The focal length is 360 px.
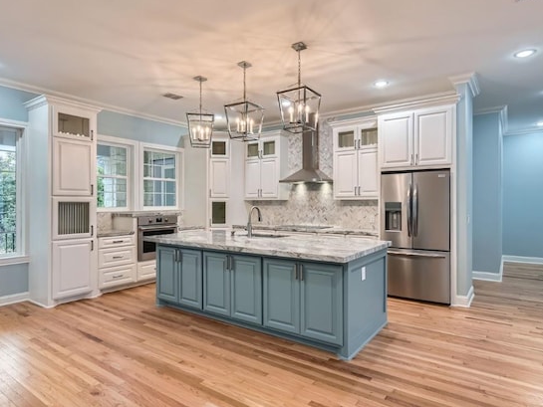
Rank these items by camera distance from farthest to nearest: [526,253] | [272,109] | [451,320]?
[526,253], [272,109], [451,320]

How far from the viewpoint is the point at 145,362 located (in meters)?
2.94

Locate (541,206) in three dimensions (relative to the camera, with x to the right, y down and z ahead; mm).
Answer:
(5612, 62, 7307)

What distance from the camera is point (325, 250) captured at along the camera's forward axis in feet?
10.1

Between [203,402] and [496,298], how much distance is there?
4.31 metres

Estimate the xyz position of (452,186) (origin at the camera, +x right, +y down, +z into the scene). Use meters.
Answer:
(2.27, -0.21, 4.42)

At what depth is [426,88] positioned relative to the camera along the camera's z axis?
479 centimetres

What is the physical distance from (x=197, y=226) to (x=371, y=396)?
4.75 metres

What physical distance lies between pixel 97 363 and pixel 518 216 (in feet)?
26.8

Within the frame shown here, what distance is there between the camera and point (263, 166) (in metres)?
6.47

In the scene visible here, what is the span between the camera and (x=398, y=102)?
489 cm

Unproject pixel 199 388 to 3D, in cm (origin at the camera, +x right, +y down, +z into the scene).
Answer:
(-51, 131, 252)

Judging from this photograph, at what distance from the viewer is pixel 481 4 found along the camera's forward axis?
272 centimetres

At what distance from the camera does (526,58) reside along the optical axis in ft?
12.3

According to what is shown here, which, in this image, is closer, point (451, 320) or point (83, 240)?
point (451, 320)

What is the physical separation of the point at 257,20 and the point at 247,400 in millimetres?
2905

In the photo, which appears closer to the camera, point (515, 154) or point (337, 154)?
point (337, 154)

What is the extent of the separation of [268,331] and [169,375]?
42.4 inches

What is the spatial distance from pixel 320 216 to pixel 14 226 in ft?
14.7

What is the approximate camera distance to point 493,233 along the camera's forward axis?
5.82 metres

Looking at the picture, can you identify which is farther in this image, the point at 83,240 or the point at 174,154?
the point at 174,154

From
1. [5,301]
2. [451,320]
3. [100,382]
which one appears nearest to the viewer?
[100,382]

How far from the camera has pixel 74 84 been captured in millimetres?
4662
